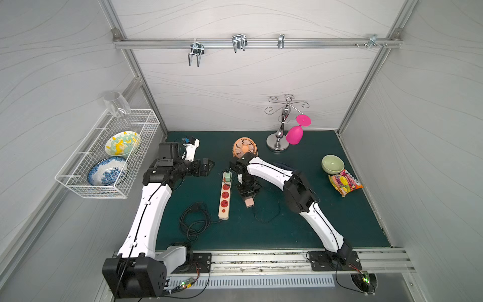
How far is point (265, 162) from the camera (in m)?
0.705
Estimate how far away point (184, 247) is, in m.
0.642
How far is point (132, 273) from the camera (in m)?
0.414
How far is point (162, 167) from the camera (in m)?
0.575
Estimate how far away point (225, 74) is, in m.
0.973
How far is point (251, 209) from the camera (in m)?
0.903
